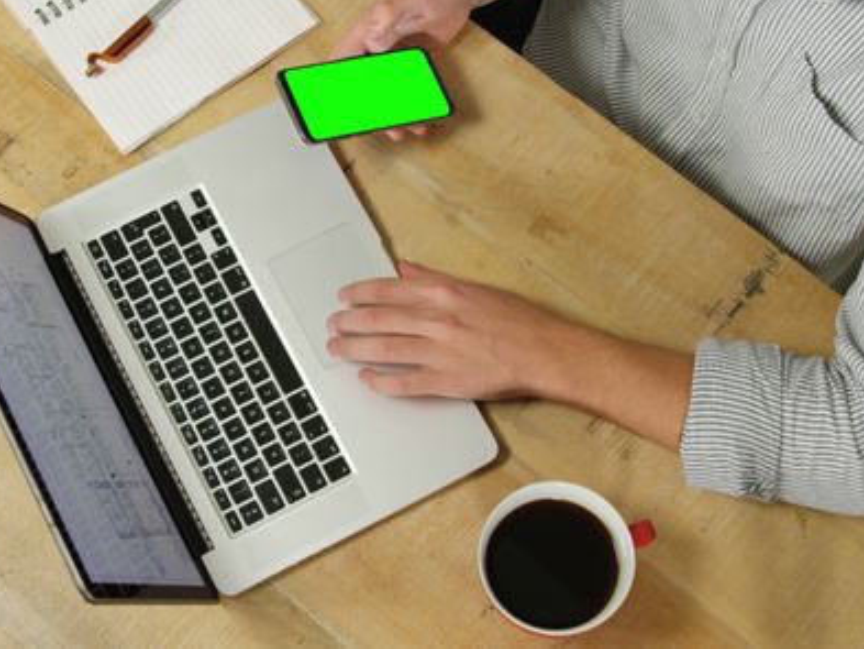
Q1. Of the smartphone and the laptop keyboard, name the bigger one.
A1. laptop keyboard

